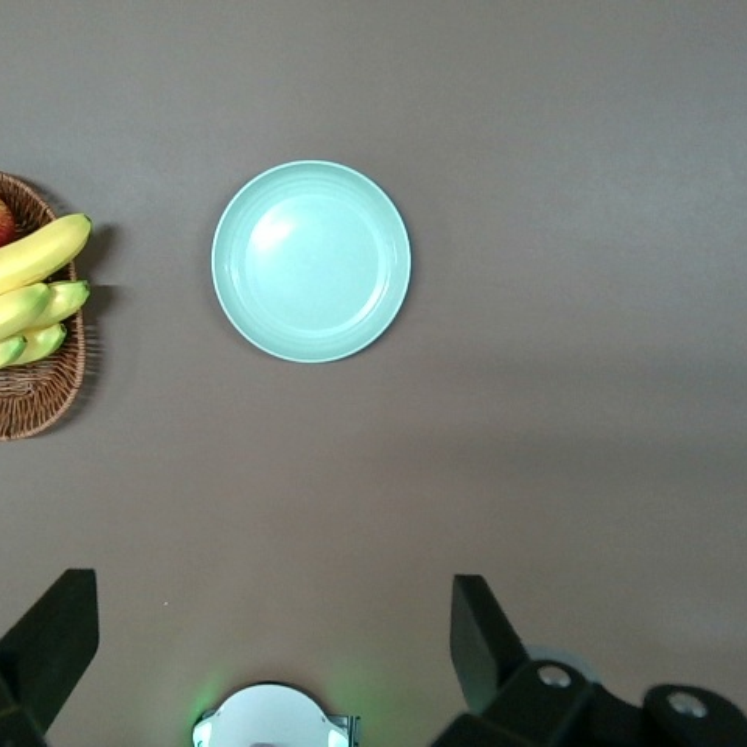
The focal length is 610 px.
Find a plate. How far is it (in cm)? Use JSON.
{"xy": [310, 249], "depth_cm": 61.9}
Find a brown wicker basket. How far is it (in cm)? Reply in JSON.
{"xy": [8, 403], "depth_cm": 65.3}
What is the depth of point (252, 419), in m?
0.659
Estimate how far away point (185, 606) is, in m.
0.707
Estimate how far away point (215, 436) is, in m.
0.664
